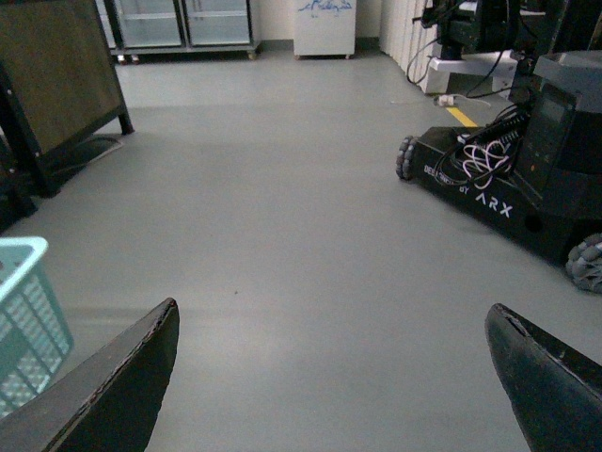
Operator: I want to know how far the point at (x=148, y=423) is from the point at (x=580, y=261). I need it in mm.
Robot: approximately 1004mm
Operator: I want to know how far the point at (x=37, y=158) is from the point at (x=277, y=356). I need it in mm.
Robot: approximately 1087mm
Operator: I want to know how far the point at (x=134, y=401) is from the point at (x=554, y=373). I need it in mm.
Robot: approximately 87mm
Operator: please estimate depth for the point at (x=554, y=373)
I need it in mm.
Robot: approximately 76mm
